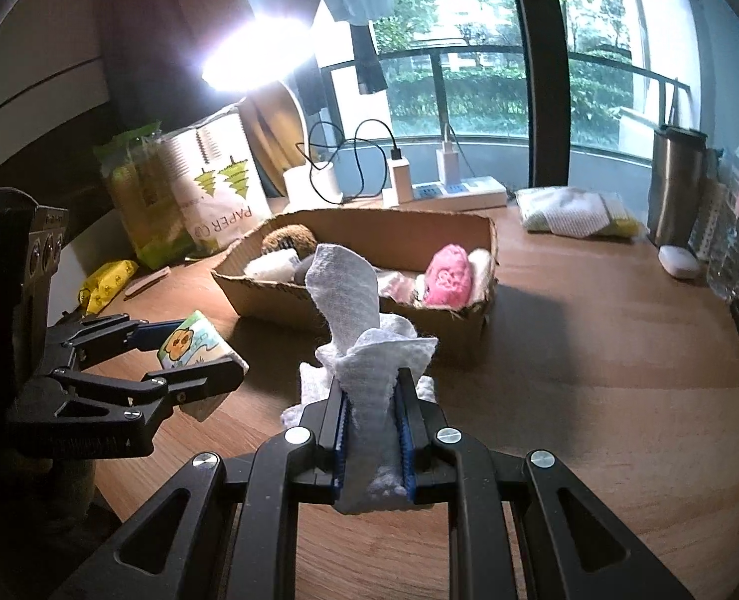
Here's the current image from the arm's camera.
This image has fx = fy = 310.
Length of the straight line joining the surface at 135,211 and the surface at 358,419? [inches]
Answer:
Around 21.1 inches.
Next, the distance between the surface at 198,514 and the surface at 415,344. [inches]
Answer:
Best guess: 3.6 inches.
distance from camera to the surface at 368,317? [inches]
Answer:
It's about 4.8 inches away.
depth of the surface at 198,514
[inches]
Answer:
Depth: 1.8 inches.
Compute the norm of the vector from the surface at 368,317 to the surface at 605,357. [inches]
Answer:
The distance is about 8.4 inches.
Please report the distance between the lens and the surface at 314,325. [inches]
Answer:
It's about 10.4 inches away.
What's the distance to the surface at 415,344 from the camera position? [inches]
Answer:
That's 4.4 inches.
